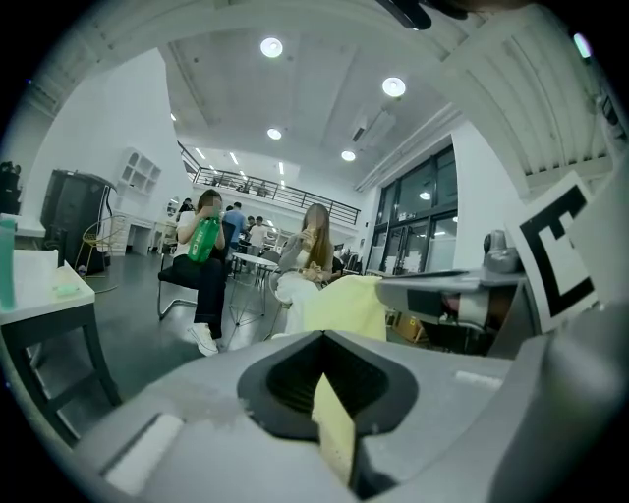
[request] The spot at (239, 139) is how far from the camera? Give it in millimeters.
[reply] 4837 millimeters
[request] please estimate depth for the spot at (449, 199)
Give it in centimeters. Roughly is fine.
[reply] 260 centimeters
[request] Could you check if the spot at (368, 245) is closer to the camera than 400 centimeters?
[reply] No
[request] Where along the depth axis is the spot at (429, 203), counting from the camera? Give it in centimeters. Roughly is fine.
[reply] 315 centimeters
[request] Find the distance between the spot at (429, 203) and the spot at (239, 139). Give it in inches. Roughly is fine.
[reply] 290 inches
